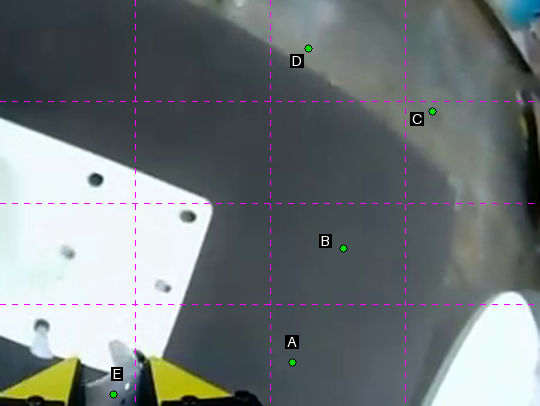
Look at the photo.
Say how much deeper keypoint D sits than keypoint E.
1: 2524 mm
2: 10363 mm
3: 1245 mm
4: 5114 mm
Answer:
3
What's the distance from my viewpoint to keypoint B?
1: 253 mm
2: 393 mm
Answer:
2
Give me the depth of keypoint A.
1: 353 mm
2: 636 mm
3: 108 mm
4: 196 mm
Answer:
1
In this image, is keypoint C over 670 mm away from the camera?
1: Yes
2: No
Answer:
1
